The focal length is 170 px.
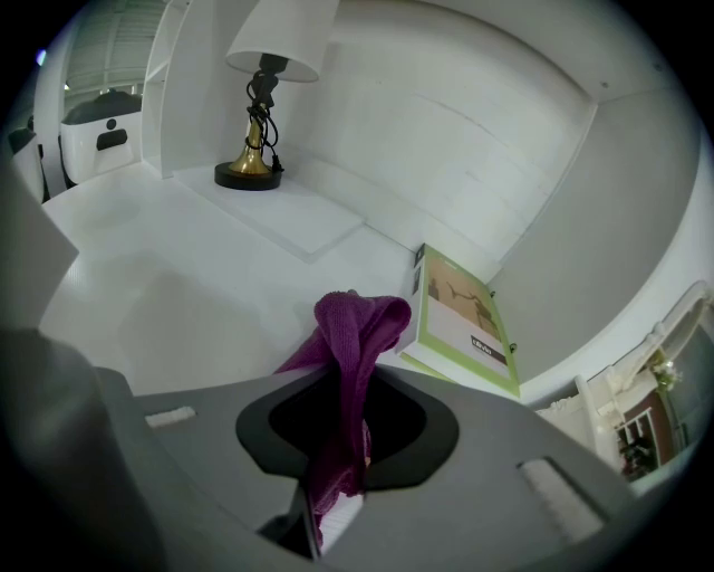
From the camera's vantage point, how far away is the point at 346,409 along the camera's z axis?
8.9 centimetres

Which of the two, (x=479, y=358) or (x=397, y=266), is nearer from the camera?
(x=479, y=358)

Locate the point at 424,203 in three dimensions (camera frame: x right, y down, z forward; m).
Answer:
(0.133, -0.147, 0.294)

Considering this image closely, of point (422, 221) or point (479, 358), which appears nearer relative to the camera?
point (479, 358)

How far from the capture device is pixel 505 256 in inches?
10.68

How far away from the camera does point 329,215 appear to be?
0.284 m

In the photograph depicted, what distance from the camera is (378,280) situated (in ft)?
0.705

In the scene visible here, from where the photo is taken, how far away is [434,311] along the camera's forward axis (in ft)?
0.546

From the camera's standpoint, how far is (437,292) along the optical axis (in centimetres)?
19.7

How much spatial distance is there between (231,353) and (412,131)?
0.394 metres

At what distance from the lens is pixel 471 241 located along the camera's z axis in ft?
0.945

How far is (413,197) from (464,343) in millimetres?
268

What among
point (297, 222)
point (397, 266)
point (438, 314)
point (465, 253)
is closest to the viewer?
point (438, 314)

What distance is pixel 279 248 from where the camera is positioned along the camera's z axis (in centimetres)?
18.7

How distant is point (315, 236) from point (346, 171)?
184mm

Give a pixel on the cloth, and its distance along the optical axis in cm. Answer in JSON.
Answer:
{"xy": [354, 330], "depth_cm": 9.9}

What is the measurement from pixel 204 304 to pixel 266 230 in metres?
0.118

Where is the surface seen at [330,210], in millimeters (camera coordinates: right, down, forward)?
(-46, -130, 299)
